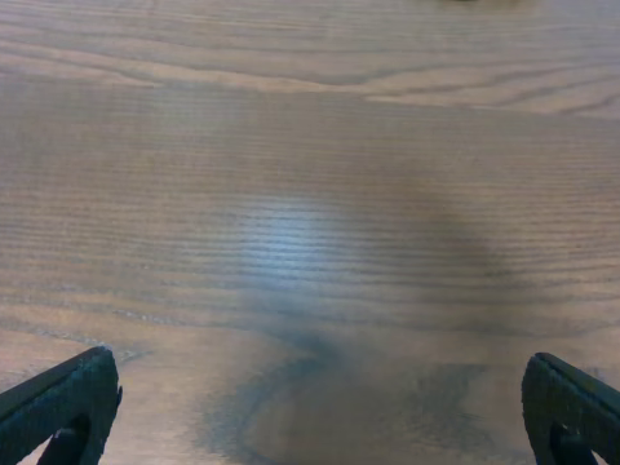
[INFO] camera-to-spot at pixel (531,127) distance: 282 mm
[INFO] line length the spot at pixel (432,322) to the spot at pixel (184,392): 119 mm
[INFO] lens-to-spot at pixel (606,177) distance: 261 mm
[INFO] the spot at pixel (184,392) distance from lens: 181 mm
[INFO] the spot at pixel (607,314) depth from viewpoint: 210 mm
